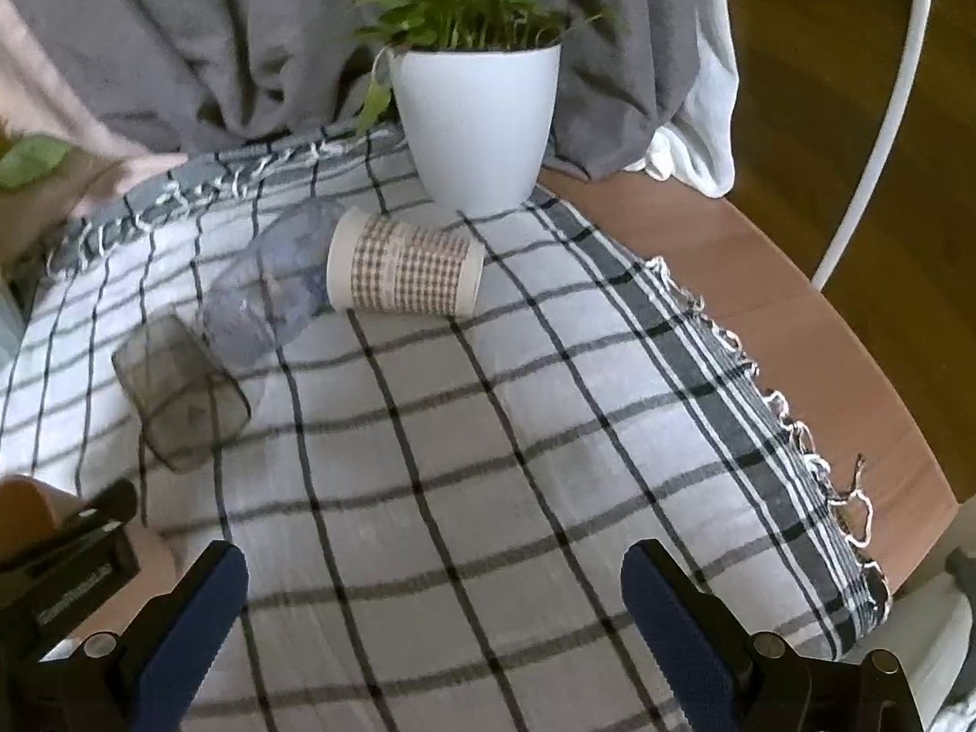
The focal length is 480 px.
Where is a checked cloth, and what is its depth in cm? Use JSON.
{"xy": [432, 679], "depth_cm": 20.2}
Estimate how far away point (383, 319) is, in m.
0.332
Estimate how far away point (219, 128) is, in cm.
42.3
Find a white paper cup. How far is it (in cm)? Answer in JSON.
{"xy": [385, 264], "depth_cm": 28.6}
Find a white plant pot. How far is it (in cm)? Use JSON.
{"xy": [475, 114], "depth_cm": 30.6}
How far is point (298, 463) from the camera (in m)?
0.273
